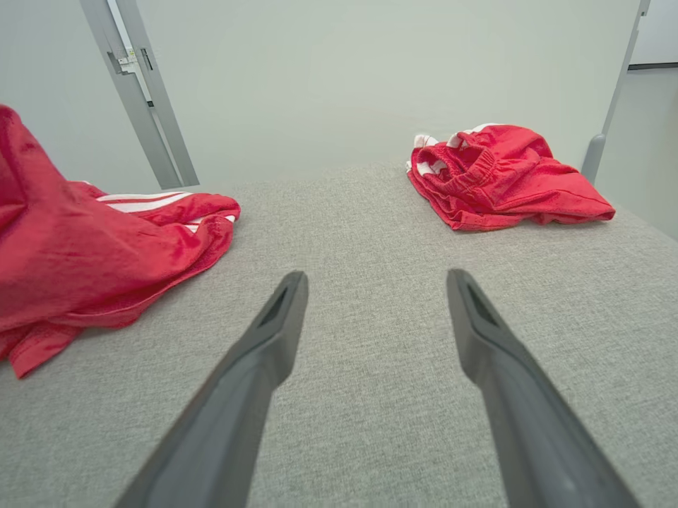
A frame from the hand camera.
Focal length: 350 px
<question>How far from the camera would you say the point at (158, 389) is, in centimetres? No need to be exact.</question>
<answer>approx. 20 cm</answer>
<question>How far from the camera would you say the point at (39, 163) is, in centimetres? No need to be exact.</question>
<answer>approx. 21 cm</answer>
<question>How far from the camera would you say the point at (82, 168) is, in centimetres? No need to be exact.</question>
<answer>approx. 70 cm</answer>
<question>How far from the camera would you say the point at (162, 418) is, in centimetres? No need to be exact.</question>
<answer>approx. 19 cm</answer>
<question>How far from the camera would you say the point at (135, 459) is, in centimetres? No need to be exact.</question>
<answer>approx. 17 cm</answer>
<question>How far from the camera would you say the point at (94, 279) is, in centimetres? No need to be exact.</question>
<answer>approx. 22 cm</answer>
